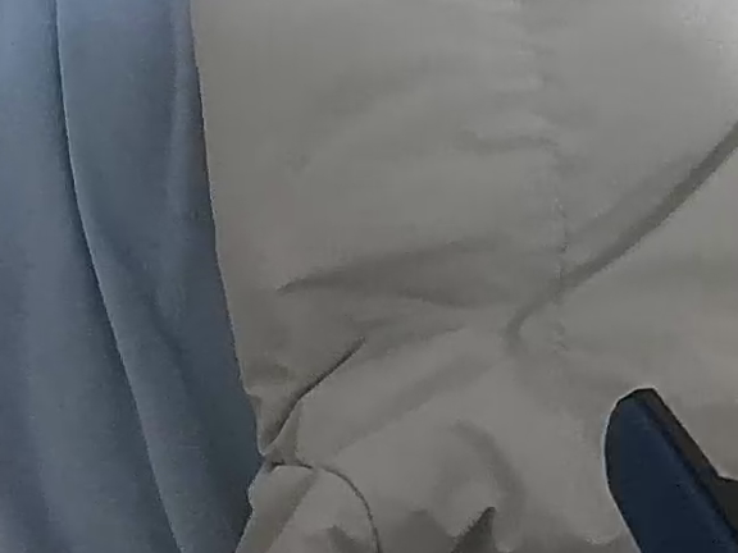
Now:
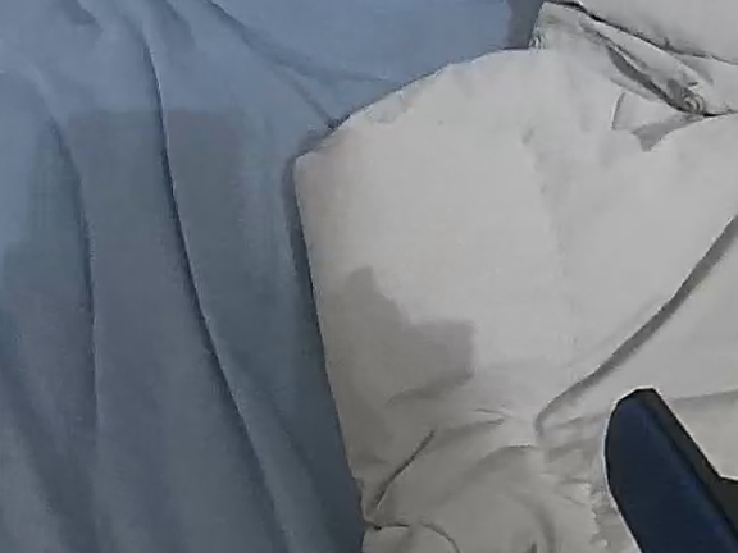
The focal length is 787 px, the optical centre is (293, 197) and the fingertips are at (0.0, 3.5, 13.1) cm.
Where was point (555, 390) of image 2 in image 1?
[536, 285]
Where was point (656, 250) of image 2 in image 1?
[678, 96]
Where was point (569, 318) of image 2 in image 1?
[557, 184]
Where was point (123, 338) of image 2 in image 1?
out of view
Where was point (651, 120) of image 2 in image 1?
out of view
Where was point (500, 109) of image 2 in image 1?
out of view
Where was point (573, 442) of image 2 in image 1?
[558, 357]
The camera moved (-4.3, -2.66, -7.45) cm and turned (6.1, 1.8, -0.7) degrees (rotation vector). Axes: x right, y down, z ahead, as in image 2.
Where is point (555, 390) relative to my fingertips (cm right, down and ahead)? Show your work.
In image 1: (536, 285)
Lens distortion: too large to triangulate
Estimated depth ≈ 25.8 cm
Right of the camera ≈ 9.1 cm
Down from the camera ≈ 6.7 cm
From the fingertips = (right, down, depth) - fingertips = (9.1, 6.7, 25.8) - (0.0, 3.5, 13.1) = (9.1, 3.2, 12.7) cm
Would the fingertips close on that exact spot? no
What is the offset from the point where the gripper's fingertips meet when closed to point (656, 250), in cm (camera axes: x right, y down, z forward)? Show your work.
In image 1: (678, 96)
Lens distortion: too large to triangulate
Estimated depth ≈ 28.6 cm
Right of the camera ≈ 14.3 cm
Down from the camera ≈ 2.1 cm
From the fingertips = (right, down, depth) - fingertips = (14.3, 2.1, 28.6) - (0.0, 3.5, 13.1) = (14.3, -1.4, 15.5) cm
Would the fingertips close on that exact spot? no
